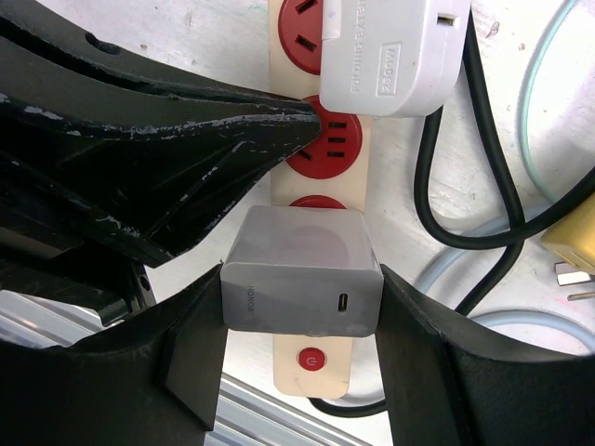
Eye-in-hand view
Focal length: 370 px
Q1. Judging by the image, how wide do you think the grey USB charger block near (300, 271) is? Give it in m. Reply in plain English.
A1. To grasp the grey USB charger block near (300, 271), the gripper must open about 0.052 meters.

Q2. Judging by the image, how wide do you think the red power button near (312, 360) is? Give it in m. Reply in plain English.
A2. To grasp the red power button near (312, 360), the gripper must open about 0.015 meters.

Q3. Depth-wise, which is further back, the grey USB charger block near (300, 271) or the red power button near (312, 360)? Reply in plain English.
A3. Of the grey USB charger block near (300, 271) and the red power button near (312, 360), the one farther from the camera is the red power button.

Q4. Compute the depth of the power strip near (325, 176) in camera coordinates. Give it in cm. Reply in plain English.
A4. The camera is separated from the power strip near (325, 176) by 16.4 centimeters.

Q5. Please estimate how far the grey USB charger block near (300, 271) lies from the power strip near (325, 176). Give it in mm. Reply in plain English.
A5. The grey USB charger block near (300, 271) and the power strip near (325, 176) are 59 millimeters apart.

